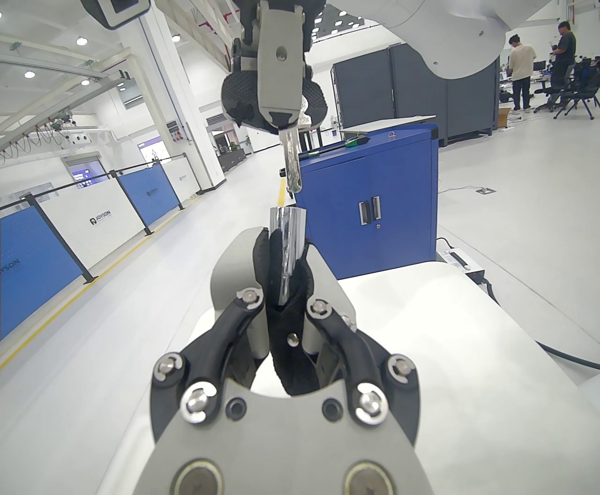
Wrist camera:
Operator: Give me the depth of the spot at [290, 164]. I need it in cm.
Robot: 12.4 centimetres.
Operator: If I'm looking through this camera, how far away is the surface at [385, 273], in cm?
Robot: 51.0 centimetres.
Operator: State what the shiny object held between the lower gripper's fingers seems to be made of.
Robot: Metal
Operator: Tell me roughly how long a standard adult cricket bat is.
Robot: Just under one metre
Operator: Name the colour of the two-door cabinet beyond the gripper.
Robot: Blue
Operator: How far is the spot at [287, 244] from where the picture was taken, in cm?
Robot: 11.0 centimetres.
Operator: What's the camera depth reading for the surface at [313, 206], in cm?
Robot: 101.0 centimetres.
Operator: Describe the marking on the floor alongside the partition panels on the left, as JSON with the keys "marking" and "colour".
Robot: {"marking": "line", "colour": "yellow"}
